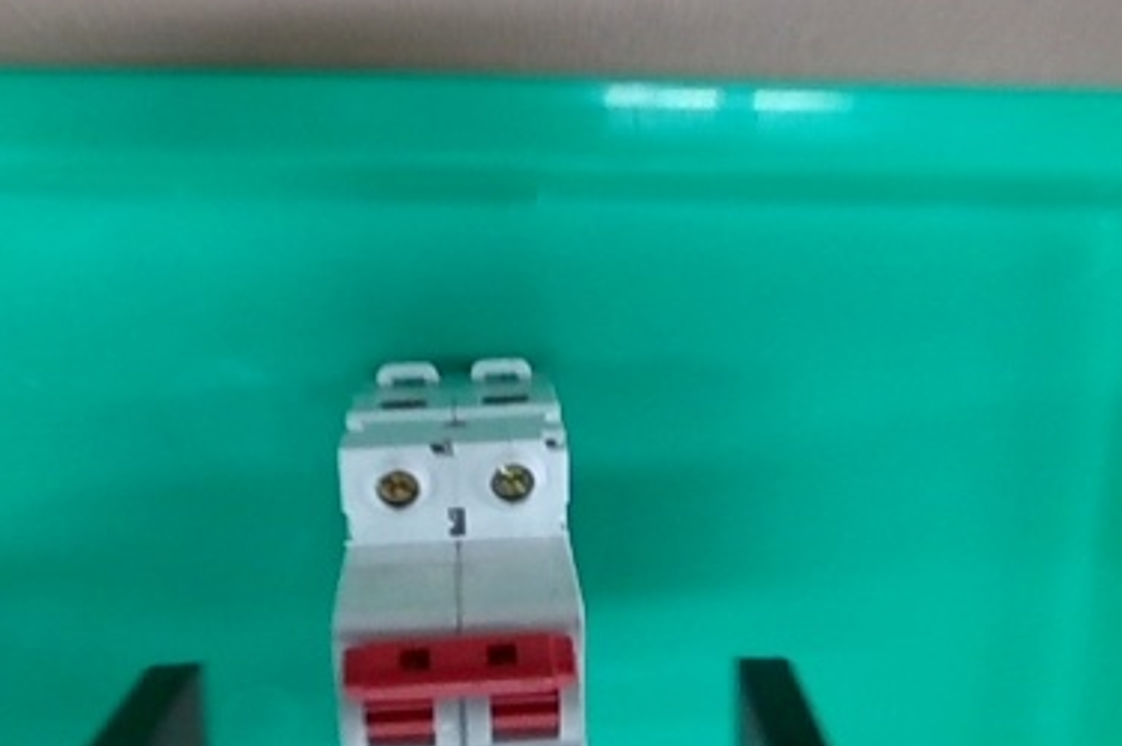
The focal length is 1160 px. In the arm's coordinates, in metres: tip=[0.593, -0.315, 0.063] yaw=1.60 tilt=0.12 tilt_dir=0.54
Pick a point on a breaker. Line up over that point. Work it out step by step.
Breaker: pixel (458, 660)
Going straight down, the gripper lands at: (468, 702)
Gap right in the picture ≈ -0.001 m
Gap up in the picture ≈ 0.007 m
Picture right, in the arm's axes = (cos(yaw), sin(yaw)) = (cos(1.60), sin(1.60)) = (-0.029, 1.000)
Picture up, in the arm's axes = (-sin(yaw), cos(yaw)) = (-1.000, -0.029)
Move = gap right * picture right + gap up * picture up = -0.001 * (-0.029, 1.000) + 0.007 * (-1.000, -0.029) = (-0.007, -0.001) m
Goal = tip + move = (0.593, -0.315) + (-0.007, -0.001) = (0.586, -0.316) m
Length of the move = sqrt((-0.007)^2 + (-0.001)^2) = 0.007 m
Lined up before the move (within 0.02 m)? 0.007 < 0.02, so yes
